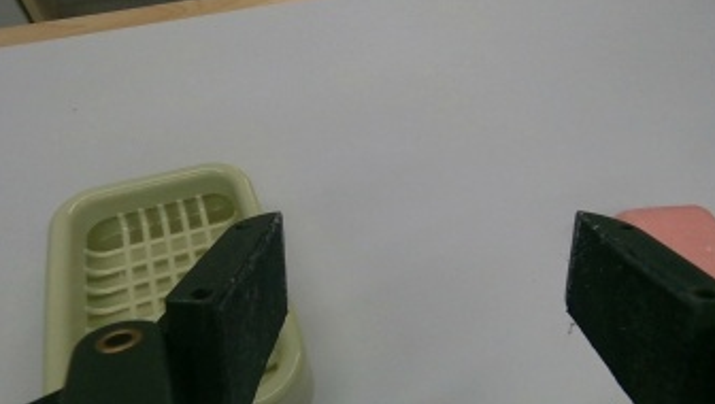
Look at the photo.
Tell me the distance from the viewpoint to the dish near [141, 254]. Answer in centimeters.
It's 21.2 cm away.

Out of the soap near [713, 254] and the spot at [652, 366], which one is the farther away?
The soap near [713, 254], I'd say.

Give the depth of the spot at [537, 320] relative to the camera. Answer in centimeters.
21.0 cm, roughly.

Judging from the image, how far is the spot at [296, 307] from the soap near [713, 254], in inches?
Around 7.6 in.

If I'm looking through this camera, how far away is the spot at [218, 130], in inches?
I'd estimate 11.4 in.

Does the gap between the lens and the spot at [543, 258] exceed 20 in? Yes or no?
No.

